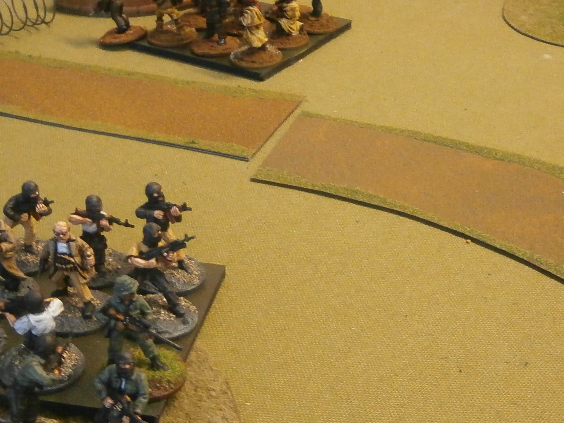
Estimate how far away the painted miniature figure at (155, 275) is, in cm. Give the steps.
Opposite edges: (187, 235), (180, 317)
Physical span: about 2.5 cm
Span in pixels = sqrt((187 - 180)^2 + (317 - 235)^2) = 82 px
Focal length: about 1010 px
Distance = focal length * physical span / span in pixels = 1010 * 2.5 / 82 = 30.8 cm
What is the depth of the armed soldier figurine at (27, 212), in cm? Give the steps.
Opposite edges: (4, 206), (36, 249)
Physical span: about 1.8 cm
Span in pixels = sqrt((36 - 4)^2 + (249 - 206)^2) = 54 px
Distance = focal length * physical span / span in pixels = 1010 * 1.8 / 54 = 33.7 cm
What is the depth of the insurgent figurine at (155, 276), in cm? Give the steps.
Opposite edges: (187, 236), (180, 317)
Physical span: about 2.5 cm
Span in pixels = sqrt((187 - 180)^2 + (317 - 236)^2) = 81 px
Distance = focal length * physical span / span in pixels = 1010 * 2.5 / 81 = 31.2 cm
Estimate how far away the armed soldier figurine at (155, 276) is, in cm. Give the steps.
Opposite edges: (187, 236), (179, 317)
Physical span: about 2.4 cm
Span in pixels = sqrt((187 - 179)^2 + (317 - 236)^2) = 81 px
Distance = focal length * physical span / span in pixels = 1010 * 2.4 / 81 = 29.9 cm
